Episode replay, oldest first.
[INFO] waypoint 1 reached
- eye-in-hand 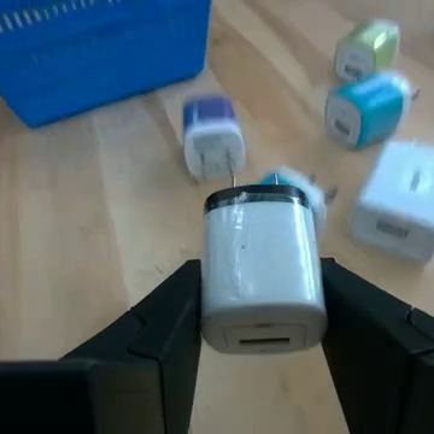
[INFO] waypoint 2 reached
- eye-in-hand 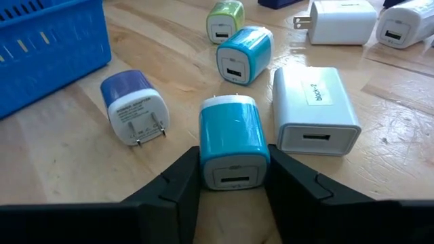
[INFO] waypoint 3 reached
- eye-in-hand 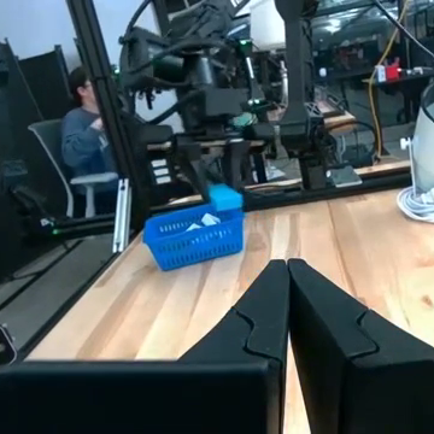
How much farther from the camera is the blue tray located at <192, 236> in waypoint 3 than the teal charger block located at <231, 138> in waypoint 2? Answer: 492 mm
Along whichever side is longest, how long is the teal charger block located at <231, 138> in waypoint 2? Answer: 44 mm
